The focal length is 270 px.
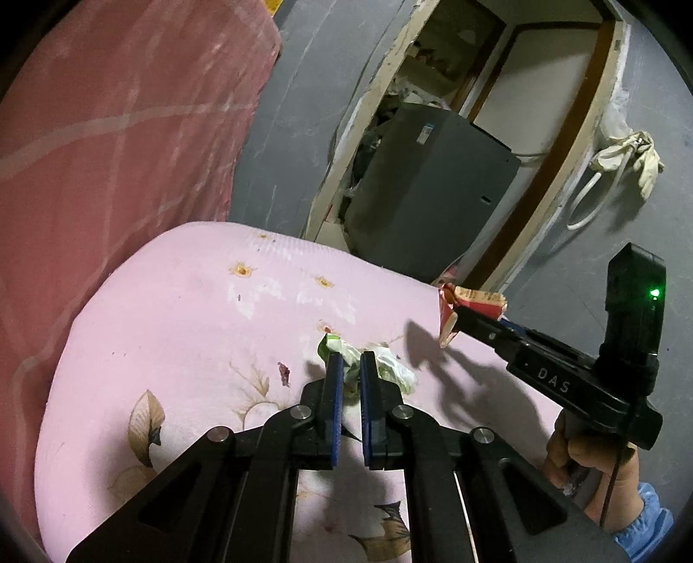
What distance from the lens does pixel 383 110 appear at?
124.0cm

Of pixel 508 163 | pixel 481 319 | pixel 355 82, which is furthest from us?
pixel 508 163

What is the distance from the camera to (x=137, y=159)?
4.92 inches

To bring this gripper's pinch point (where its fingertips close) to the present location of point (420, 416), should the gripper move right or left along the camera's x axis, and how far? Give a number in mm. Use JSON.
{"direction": "right", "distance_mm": 22}

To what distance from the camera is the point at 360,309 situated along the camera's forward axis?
215mm

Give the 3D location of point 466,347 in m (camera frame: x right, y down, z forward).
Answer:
(0.118, 0.055, 0.242)

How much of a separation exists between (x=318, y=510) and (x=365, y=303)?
167 millimetres

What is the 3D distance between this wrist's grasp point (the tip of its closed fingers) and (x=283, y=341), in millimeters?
45

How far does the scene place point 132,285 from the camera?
0.422 feet

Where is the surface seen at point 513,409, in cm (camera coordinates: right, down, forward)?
(15.3, 10.9, 19.4)

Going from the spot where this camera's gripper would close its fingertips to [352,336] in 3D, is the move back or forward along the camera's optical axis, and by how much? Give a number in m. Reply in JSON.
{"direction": "forward", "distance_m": 0.057}

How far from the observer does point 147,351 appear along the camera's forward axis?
0.103 meters

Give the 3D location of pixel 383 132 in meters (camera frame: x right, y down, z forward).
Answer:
(0.195, -0.870, 1.260)

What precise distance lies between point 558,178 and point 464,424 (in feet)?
3.153

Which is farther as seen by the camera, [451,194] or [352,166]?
[352,166]

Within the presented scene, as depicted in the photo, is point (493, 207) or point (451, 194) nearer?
point (451, 194)

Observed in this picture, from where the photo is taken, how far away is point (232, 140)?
1.115 feet

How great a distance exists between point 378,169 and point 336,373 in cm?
132.8

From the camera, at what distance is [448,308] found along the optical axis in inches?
6.99

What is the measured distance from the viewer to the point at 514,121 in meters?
1.043

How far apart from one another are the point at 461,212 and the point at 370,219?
0.432 metres

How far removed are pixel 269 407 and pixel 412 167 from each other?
3.517 ft

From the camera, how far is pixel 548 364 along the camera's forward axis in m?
0.103

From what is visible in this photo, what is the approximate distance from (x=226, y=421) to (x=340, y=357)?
0.195ft

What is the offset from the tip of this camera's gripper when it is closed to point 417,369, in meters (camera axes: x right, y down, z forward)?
(0.052, 0.024, 0.059)

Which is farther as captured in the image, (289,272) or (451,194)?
(451,194)

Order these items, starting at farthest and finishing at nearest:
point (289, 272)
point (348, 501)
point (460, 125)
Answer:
point (460, 125) > point (289, 272) > point (348, 501)
